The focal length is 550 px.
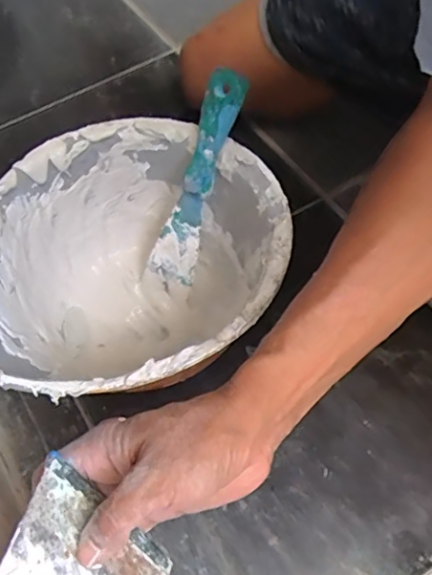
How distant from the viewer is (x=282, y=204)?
396 millimetres

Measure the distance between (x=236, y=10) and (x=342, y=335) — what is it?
383 mm

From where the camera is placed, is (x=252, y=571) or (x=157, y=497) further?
(x=252, y=571)

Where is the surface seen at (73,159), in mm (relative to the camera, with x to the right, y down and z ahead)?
(-118, -105, 441)

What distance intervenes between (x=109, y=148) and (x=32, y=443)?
0.248m

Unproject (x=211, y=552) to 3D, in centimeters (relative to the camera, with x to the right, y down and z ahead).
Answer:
(-0.4, 18.6, 38.8)

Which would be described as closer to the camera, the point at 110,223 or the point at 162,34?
the point at 110,223

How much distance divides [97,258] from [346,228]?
0.252 meters

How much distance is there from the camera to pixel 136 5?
73.2 cm

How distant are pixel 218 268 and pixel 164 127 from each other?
0.129 m

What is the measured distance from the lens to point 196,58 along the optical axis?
20.88 inches

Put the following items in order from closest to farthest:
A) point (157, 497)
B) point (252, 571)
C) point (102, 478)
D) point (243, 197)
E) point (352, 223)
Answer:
point (157, 497) → point (102, 478) → point (352, 223) → point (252, 571) → point (243, 197)

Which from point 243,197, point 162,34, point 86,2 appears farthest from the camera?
point 86,2

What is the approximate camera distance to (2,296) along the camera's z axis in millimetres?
398

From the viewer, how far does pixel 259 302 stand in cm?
35.0

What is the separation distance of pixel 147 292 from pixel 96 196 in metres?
0.097

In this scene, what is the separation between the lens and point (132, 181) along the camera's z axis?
47.6 cm

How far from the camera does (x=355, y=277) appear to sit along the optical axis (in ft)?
0.998

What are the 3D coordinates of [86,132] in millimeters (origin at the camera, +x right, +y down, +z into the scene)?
(-107, -127, 439)

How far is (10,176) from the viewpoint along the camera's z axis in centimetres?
41.7

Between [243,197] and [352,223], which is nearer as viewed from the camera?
[352,223]

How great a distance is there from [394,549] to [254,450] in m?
0.176

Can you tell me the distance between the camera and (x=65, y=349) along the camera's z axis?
1.440ft
